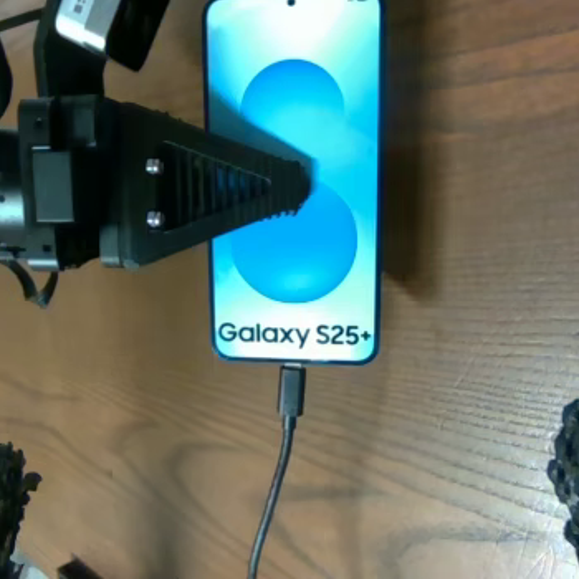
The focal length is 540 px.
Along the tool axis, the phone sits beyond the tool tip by 0.164 metres.
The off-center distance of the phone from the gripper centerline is 0.010 metres right.
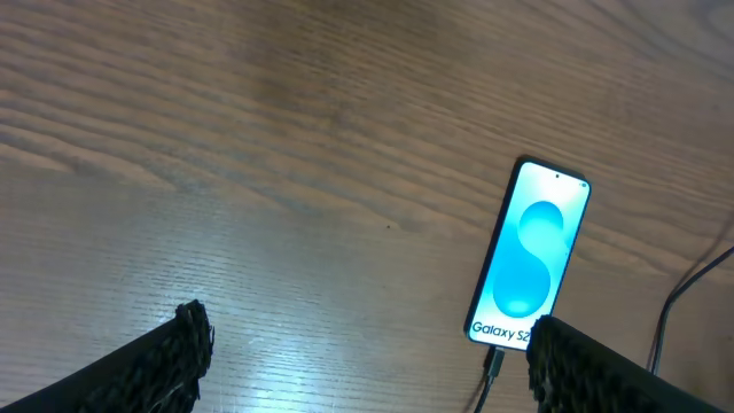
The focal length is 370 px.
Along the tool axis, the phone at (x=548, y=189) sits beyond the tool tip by 0.214 metres.
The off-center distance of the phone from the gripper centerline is 0.150 metres right.
